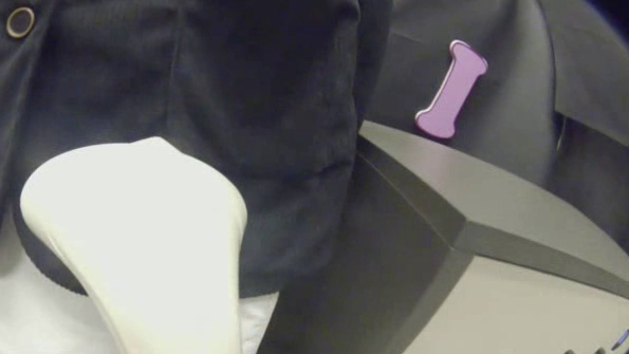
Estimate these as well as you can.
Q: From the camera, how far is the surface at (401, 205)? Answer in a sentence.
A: It's roughly 19.3 cm from the lens.
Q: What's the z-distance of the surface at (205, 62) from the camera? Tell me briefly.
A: Roughly 16.7 cm.
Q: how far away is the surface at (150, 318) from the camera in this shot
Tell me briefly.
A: Around 9.6 cm.
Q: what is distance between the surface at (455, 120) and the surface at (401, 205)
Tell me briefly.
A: Around 73.5 cm, point to point.
